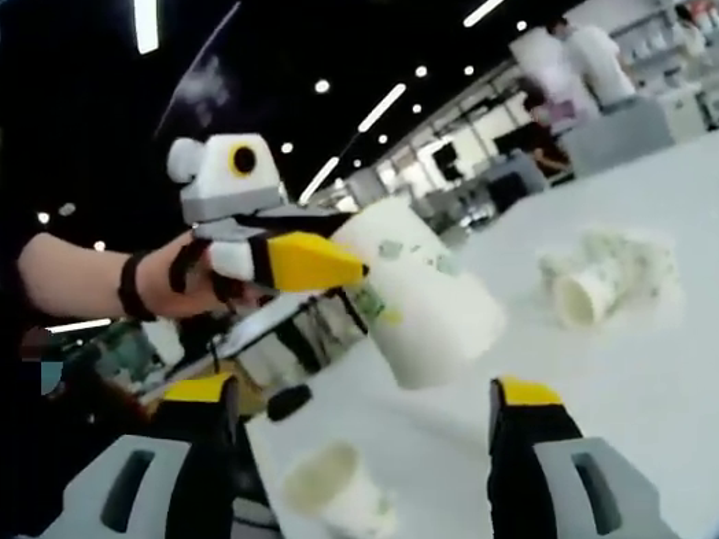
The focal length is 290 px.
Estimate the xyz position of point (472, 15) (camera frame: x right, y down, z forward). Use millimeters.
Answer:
(1344, -2968, 2245)

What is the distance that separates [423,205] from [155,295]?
215.25 inches

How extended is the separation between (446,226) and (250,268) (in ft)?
18.14

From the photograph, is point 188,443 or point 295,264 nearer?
point 188,443

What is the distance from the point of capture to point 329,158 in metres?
5.46

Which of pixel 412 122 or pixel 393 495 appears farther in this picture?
pixel 412 122

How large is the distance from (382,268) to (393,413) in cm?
28.8

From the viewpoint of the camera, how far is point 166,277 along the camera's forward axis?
0.681ft

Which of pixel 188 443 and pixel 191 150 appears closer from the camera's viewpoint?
pixel 188 443

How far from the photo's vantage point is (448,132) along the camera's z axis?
4.96 meters

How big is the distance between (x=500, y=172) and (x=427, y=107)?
83.06 inches

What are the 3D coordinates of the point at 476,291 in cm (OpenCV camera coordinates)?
(5.7, 1.1, 13.4)

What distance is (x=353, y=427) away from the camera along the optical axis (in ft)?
1.17

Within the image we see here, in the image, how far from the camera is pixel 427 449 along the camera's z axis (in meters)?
0.26

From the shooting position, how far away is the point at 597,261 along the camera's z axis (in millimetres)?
281

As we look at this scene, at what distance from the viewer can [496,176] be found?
4.02m

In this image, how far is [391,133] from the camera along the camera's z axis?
5197mm
